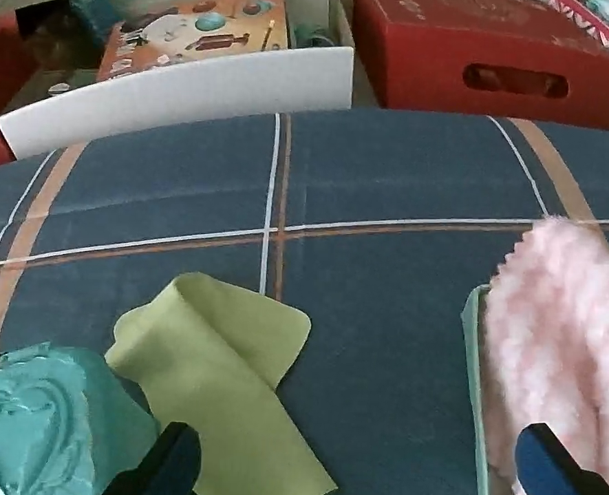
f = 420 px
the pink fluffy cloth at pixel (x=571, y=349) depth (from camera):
16 cm
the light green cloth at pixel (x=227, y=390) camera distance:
19 cm
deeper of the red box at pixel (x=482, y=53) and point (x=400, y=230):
The red box at pixel (x=482, y=53)
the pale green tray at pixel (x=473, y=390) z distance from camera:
18 cm
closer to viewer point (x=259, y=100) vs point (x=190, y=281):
Point (x=190, y=281)
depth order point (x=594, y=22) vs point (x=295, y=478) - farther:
Point (x=594, y=22)
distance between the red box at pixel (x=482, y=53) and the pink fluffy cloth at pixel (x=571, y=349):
39 cm
